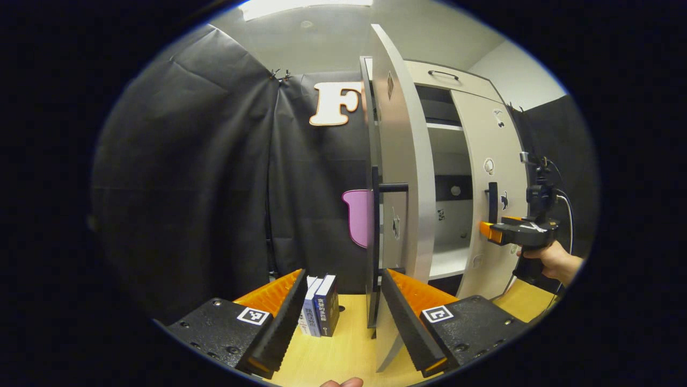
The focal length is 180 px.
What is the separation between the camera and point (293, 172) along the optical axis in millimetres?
719

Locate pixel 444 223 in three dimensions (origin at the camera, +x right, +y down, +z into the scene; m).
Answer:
(0.426, 0.134, 0.620)

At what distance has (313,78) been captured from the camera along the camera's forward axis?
697mm

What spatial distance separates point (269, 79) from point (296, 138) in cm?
39.4

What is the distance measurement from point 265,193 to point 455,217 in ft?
2.605

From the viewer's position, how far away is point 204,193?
1.258 ft

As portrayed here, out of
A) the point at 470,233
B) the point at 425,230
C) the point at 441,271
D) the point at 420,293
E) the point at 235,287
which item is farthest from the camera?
the point at 470,233

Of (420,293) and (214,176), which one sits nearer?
(420,293)

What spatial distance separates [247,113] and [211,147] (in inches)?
8.87

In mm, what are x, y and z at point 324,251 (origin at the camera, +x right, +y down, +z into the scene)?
(-83, 293, 747)

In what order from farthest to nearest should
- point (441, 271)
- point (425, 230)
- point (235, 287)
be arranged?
point (235, 287)
point (441, 271)
point (425, 230)

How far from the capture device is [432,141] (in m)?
0.507

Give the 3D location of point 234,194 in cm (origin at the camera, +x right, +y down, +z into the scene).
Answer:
(-37.0, -0.5, 50.1)

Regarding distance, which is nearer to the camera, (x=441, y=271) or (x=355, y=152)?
(x=441, y=271)

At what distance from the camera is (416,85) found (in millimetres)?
377

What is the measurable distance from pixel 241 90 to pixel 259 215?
0.562m

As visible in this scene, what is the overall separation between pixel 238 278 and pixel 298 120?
801 mm

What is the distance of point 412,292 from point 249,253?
0.630m

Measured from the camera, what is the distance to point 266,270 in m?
0.601

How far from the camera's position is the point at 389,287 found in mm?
113

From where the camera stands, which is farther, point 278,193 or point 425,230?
point 278,193

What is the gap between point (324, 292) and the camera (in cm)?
45.0

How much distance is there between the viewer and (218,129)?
0.399 metres
